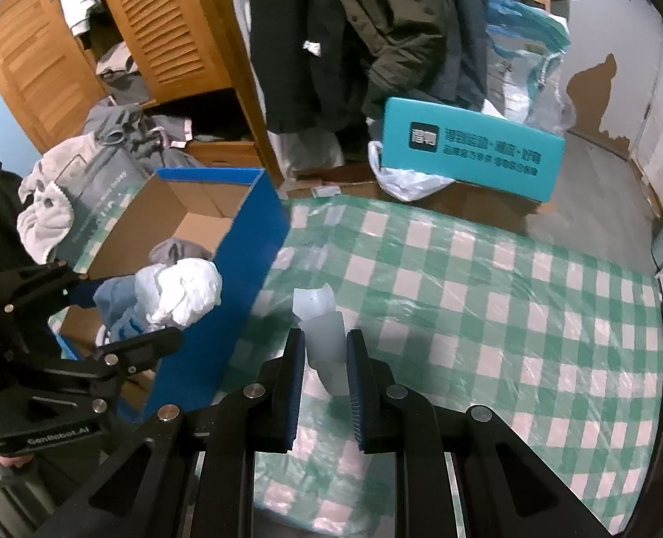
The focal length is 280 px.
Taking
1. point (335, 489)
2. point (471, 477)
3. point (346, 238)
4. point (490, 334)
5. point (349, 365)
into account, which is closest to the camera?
point (471, 477)

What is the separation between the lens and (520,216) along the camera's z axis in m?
0.508

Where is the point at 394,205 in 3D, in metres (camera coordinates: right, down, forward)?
(0.086, -0.087, 0.370)

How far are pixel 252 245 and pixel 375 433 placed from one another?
0.913 feet

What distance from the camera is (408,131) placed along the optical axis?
439 mm

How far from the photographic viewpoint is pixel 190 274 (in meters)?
0.133

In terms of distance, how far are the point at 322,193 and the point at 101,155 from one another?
61.2 cm

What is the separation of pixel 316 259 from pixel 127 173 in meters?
0.612

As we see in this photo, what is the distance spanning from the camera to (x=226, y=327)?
291 mm

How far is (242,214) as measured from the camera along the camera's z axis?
11.01 inches

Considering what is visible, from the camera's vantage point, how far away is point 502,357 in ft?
0.882

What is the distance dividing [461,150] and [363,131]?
465mm

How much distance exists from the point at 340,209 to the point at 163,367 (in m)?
0.289

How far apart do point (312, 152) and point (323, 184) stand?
105 mm

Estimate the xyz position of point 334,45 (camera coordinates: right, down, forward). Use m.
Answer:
(0.009, -0.426, 0.410)

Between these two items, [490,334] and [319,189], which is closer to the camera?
[490,334]

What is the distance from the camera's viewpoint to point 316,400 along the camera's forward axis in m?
0.270

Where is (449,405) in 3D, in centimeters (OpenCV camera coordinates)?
(12.6, 14.5, 25.5)

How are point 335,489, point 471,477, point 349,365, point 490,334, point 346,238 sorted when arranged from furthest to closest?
1. point 346,238
2. point 490,334
3. point 335,489
4. point 349,365
5. point 471,477

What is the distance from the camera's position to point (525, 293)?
29.3cm

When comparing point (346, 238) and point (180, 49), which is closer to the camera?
point (346, 238)

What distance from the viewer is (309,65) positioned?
0.471m

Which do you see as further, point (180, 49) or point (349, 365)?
point (180, 49)
